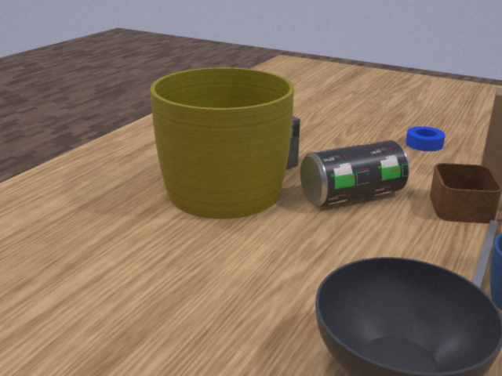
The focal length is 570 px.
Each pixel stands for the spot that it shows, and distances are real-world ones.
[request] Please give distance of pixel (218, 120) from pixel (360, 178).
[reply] 7.5 inches
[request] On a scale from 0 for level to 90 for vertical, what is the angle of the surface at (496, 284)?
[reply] 81°
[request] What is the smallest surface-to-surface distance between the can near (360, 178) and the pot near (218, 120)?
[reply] 0.7 inches
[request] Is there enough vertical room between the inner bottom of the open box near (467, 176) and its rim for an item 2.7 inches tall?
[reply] no
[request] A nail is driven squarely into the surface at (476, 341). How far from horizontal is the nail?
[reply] 34°
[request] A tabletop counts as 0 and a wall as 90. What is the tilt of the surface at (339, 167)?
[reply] 45°
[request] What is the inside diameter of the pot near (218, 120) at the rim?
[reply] 6.2 inches
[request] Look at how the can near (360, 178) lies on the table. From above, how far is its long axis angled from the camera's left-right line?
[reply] 22°
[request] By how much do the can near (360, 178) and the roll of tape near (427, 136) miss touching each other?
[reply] 5.0 inches
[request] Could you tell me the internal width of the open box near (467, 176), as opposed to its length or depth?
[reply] 2.5 inches
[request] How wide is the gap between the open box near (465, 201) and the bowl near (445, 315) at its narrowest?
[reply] 7.5 inches
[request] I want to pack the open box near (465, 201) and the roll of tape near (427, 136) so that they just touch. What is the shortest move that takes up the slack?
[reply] 5.4 inches
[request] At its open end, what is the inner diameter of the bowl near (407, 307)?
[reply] 5.3 inches
